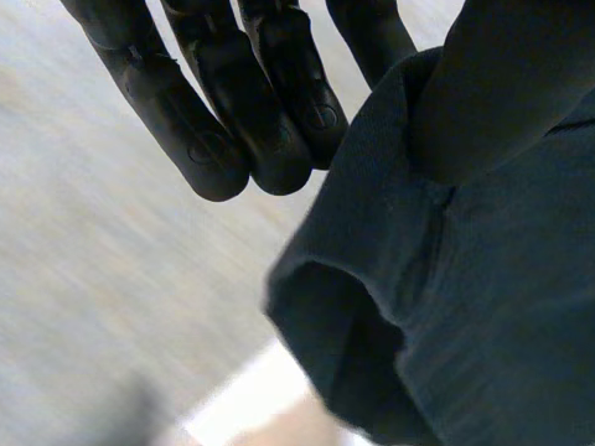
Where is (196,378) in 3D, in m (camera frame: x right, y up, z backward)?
(-0.115, -0.178, -0.576)

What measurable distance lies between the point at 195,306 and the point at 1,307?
0.191 meters

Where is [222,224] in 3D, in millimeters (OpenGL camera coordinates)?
(-86, -2, -571)

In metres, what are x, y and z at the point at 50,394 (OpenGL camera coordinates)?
(-0.259, -0.180, -0.539)

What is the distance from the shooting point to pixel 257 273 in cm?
58.8

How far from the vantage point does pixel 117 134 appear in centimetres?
53.2

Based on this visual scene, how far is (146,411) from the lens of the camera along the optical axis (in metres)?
0.564

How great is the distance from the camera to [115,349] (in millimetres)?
552

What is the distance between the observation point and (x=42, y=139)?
0.513 metres

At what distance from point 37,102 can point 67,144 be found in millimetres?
50

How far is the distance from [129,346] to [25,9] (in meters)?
0.365

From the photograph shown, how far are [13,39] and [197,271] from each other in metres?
0.302

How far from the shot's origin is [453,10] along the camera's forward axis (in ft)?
2.071

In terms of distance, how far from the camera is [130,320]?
1.816ft

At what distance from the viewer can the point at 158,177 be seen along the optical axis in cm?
54.8

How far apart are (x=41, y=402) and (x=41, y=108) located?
1.005 feet

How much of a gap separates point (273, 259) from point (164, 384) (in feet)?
0.607

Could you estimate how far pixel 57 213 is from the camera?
0.525 metres
